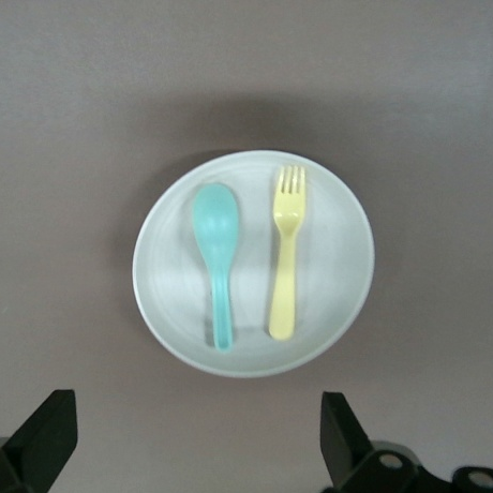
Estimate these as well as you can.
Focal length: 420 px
To shift the view from the teal spoon located at (215, 211) toward the fork located at (289, 195), should the camera pan left or right?
right
If the plate located at (334, 254) were pushed directly toward the centre of the photo, which way would it move in the image, right or left?
left
